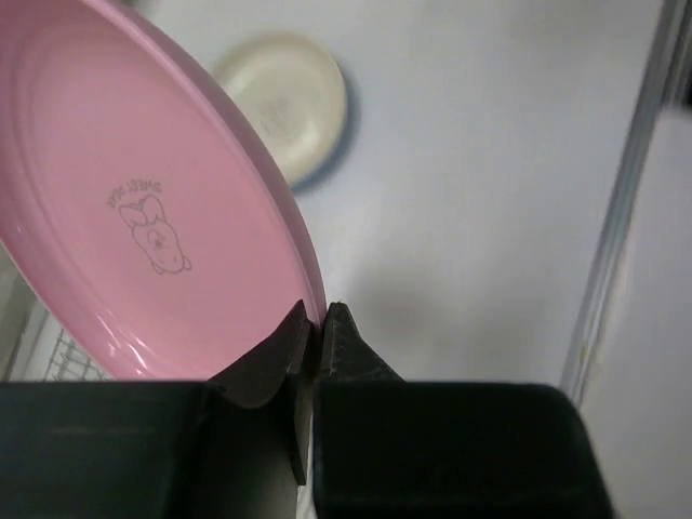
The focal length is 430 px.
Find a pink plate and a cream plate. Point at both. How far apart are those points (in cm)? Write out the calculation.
Pink plate: at (141, 205), depth ≈ 17.4 cm
Cream plate: at (283, 100), depth ≈ 55.1 cm
Difference across the image ≈ 18.9 cm
Depth difference = 55.1 − 17.4 = 37.7 cm
Distance = √(difference across the image² + depth difference²) = √(18.9² + 37.7²) = 42.2 cm
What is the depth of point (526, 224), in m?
0.451
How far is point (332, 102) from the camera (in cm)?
52.9
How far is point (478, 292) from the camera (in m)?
0.455
